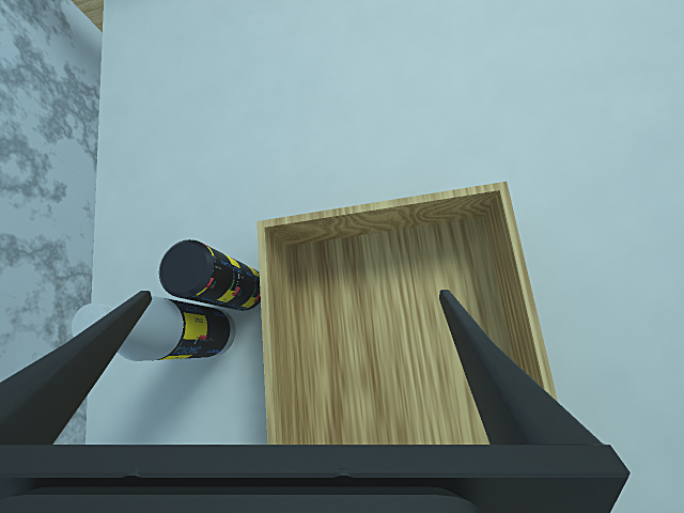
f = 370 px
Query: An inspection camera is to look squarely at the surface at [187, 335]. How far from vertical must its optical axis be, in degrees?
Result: 90
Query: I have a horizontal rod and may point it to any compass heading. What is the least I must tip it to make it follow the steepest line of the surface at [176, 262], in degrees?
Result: 0
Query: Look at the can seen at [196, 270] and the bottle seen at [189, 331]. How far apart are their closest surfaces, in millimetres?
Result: 9
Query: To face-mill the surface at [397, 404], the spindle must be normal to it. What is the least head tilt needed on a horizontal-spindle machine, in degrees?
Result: 90
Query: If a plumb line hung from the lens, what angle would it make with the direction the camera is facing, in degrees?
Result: 16
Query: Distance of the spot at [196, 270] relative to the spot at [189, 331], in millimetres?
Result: 66
